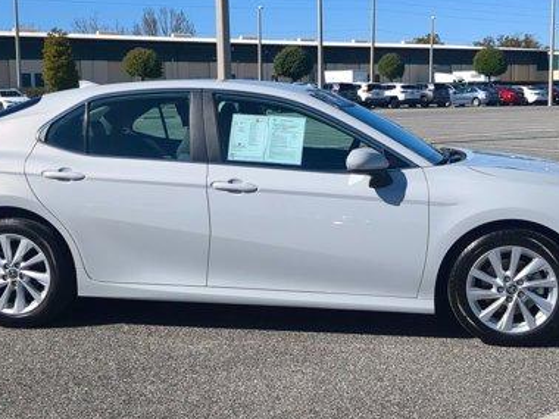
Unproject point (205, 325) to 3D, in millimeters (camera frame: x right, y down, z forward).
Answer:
(-455, 714, 5560)

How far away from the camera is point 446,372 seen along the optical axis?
4.63 m

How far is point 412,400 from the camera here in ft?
14.0

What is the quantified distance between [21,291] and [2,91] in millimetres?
46696

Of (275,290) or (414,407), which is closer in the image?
(414,407)

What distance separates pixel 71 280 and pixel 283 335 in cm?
132

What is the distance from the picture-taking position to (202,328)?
550 centimetres

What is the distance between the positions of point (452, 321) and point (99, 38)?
7414cm

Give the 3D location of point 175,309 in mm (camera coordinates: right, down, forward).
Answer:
(-680, 656, 5945)

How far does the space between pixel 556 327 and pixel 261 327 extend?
173 cm

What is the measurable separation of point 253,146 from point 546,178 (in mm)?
1693

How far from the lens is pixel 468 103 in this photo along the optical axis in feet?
204

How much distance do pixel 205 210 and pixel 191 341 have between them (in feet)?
2.50

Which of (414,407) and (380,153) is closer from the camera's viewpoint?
(414,407)

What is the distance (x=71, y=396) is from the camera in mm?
4396

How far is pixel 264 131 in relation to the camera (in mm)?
5288

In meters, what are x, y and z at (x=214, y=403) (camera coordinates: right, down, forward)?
(-0.31, 0.91, 4.26)

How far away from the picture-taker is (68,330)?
18.0 feet

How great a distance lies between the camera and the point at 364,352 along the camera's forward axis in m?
4.99

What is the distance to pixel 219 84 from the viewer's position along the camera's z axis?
5499 millimetres
